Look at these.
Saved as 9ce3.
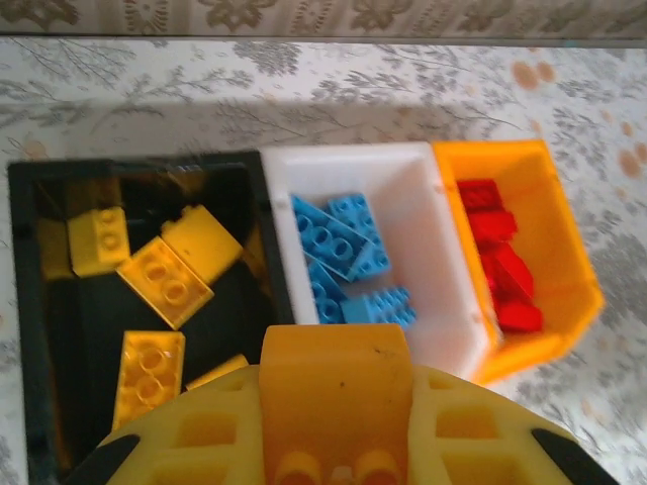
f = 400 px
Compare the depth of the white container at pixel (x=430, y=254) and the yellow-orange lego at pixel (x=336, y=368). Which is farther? white container
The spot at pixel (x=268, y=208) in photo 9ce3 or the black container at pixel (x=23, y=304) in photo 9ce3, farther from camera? spot at pixel (x=268, y=208) in photo 9ce3
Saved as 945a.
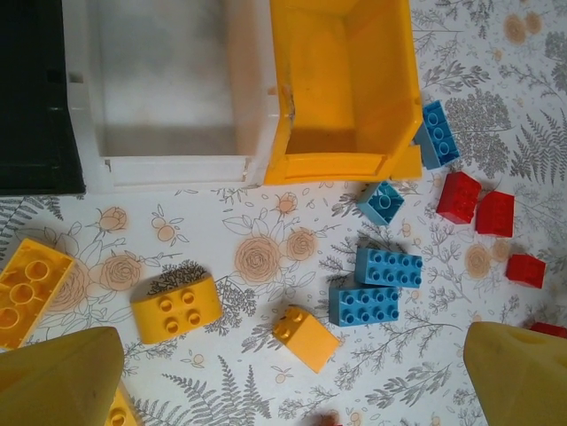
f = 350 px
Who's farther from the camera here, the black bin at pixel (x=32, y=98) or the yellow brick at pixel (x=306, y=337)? yellow brick
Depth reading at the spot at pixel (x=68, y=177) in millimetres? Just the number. 213
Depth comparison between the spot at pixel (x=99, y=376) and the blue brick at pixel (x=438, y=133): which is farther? blue brick at pixel (x=438, y=133)
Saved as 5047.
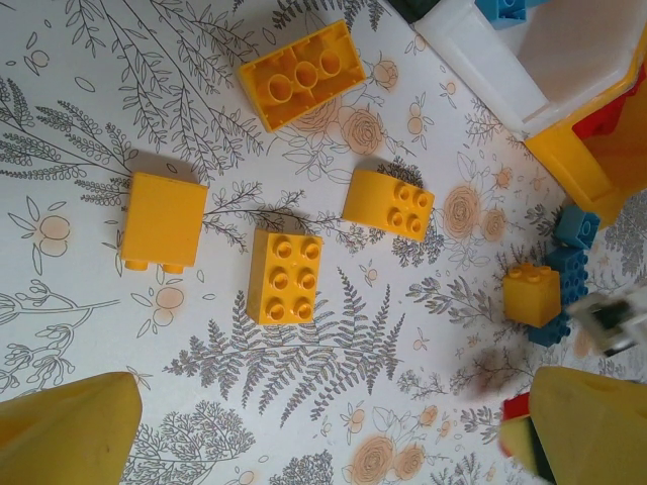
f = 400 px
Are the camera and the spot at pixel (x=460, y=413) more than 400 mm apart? no
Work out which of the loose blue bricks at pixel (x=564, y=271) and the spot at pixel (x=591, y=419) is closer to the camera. spot at pixel (x=591, y=419)
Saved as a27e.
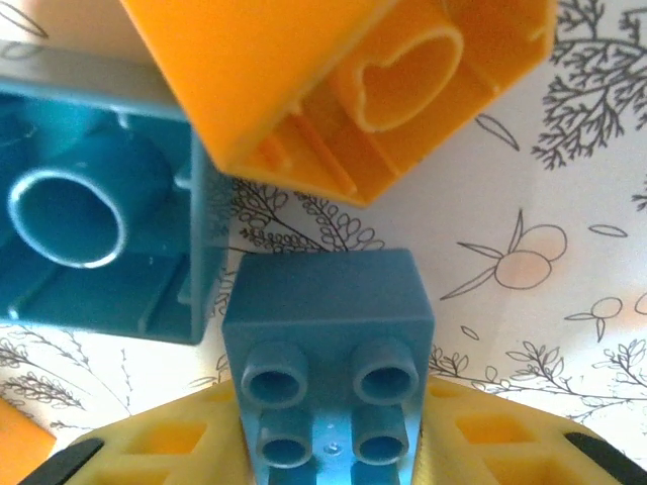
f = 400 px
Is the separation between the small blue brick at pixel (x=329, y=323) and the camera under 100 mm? yes
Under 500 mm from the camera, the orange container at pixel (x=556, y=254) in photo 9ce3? yes
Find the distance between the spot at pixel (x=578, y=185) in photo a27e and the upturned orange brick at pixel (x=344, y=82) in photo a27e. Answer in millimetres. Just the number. 51
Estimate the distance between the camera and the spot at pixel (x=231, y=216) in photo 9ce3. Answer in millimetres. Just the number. 265
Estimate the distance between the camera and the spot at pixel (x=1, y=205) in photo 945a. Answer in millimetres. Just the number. 231
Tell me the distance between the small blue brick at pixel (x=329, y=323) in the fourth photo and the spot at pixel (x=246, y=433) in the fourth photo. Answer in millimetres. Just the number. 30
